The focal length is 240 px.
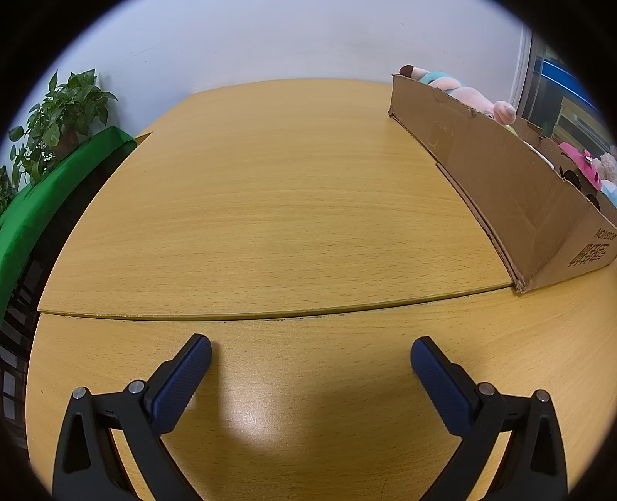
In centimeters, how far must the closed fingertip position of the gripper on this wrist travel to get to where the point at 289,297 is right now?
2.6

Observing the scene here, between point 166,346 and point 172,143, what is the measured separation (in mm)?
328

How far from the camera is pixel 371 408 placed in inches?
4.21

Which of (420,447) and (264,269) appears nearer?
(420,447)

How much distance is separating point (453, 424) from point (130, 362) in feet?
0.589

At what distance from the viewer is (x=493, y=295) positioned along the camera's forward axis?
0.473ft

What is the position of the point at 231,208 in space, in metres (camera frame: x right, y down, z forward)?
(-0.069, -0.051, 0.196)

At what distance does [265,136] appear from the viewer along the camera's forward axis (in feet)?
0.935

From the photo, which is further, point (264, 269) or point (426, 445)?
point (264, 269)

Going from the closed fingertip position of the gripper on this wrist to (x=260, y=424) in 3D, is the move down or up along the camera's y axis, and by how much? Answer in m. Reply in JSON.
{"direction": "down", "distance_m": 0.047}

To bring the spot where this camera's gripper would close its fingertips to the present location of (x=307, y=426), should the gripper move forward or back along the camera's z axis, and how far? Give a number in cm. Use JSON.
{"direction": "back", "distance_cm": 2.9}

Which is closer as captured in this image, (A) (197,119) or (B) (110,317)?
(B) (110,317)

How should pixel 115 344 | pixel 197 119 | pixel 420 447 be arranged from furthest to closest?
pixel 197 119, pixel 115 344, pixel 420 447

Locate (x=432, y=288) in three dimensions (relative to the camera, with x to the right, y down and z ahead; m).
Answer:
(0.085, 0.015, 0.149)

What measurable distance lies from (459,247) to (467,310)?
0.190 ft

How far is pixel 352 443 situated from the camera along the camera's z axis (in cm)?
9.5

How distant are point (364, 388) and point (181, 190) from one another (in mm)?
242

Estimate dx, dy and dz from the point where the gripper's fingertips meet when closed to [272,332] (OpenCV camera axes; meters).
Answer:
(-0.022, 0.003, 0.003)

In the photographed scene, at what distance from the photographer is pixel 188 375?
0.088 m

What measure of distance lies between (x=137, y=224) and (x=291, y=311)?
0.587 feet

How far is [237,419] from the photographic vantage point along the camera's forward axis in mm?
103

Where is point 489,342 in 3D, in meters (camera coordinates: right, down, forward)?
(0.124, 0.052, 0.123)

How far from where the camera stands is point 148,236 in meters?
0.178

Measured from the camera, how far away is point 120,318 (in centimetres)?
13.1

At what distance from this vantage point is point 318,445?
3.75 inches

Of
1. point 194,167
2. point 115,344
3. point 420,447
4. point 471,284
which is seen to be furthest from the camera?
point 194,167

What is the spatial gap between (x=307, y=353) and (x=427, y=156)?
0.285 meters
